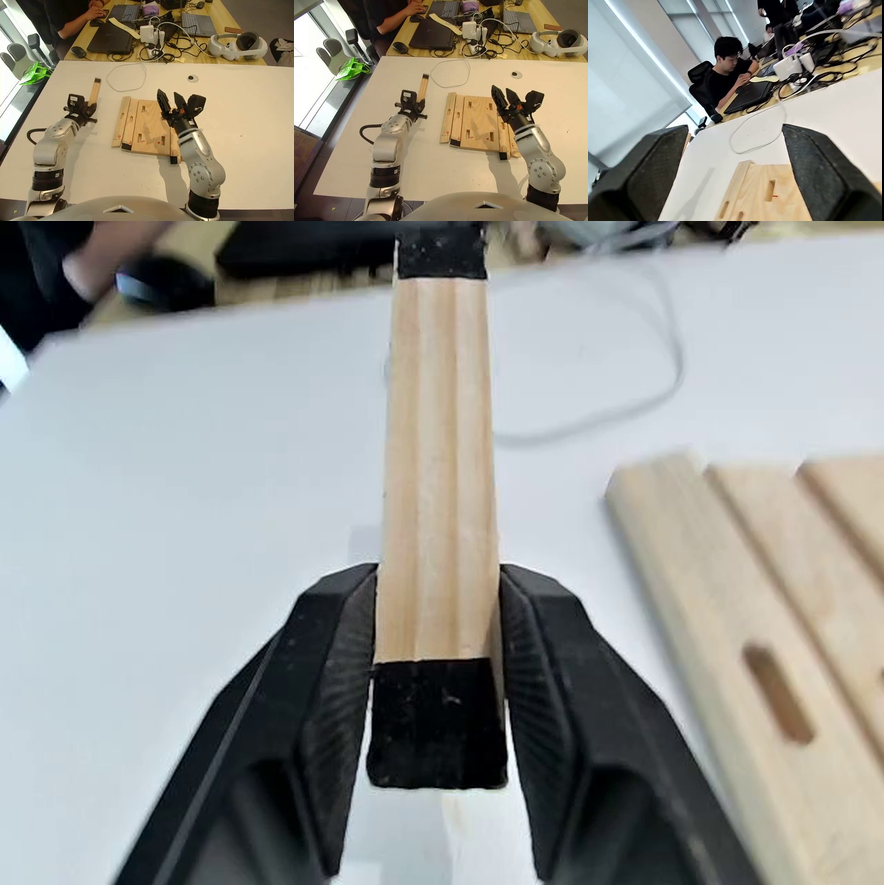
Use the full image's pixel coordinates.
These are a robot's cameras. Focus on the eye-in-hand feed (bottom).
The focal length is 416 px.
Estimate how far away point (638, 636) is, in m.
0.175
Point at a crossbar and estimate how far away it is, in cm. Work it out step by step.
Pixel: (438, 457)
Opposite edges: (385, 505), (495, 505)
Size in the image = 495 - 385 = 110 px
Real size ≈ 2.7 cm
Distance from the camera = focal length × real size / size in the image = 416 × 2.7 / 110 = 10.2 cm
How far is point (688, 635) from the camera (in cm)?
15.0
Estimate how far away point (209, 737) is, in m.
0.058
